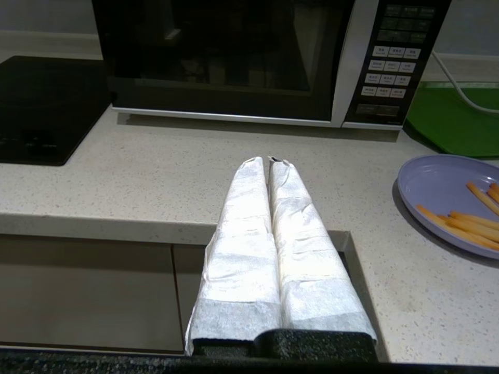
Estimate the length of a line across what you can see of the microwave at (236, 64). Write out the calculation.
Real size ~ 46.6 cm
Opposite edges: (105, 64), (425, 64)
Size in the image = 425 - 105 = 320 px
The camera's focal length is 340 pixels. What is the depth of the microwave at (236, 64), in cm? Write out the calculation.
Distance = focal length * real size / size in the image = 340 * 46.6 / 320 = 49.5 cm
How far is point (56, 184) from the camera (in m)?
0.443
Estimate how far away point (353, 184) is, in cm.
47.2
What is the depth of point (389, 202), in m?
0.444
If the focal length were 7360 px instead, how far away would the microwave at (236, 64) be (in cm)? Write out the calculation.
Distance = focal length * real size / size in the image = 7360 * 46.6 / 320 = 1071.8 cm
